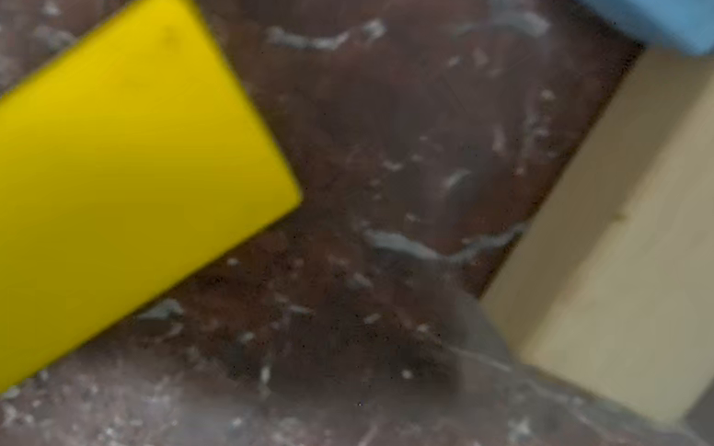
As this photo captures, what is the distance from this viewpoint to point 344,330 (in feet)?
0.345

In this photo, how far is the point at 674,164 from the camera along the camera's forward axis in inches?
3.48

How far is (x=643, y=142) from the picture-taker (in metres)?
0.090

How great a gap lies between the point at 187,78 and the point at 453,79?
4.1 centimetres

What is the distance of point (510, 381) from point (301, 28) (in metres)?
0.068

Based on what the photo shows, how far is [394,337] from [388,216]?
0.021m

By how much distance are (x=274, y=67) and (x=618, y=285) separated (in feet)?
0.178

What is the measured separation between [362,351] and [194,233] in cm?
4.3

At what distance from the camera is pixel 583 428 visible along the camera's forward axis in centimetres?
12.6

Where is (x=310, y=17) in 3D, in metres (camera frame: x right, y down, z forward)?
(-0.007, -0.026, 0.083)

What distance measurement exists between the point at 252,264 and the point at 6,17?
0.048 metres

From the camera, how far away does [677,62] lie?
0.089 metres

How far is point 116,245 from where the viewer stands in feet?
0.238

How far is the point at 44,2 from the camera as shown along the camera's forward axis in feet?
0.238

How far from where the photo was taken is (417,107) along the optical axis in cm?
9.2

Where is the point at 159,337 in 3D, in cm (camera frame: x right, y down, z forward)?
(-3.2, 1.7, 9.7)

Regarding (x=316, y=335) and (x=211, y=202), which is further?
(x=316, y=335)

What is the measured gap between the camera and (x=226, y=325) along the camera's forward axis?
0.325 ft

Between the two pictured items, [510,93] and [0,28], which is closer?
[0,28]

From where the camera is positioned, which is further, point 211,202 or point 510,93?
point 510,93

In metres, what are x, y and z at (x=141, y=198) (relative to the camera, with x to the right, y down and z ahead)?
(-0.026, -0.003, 0.071)
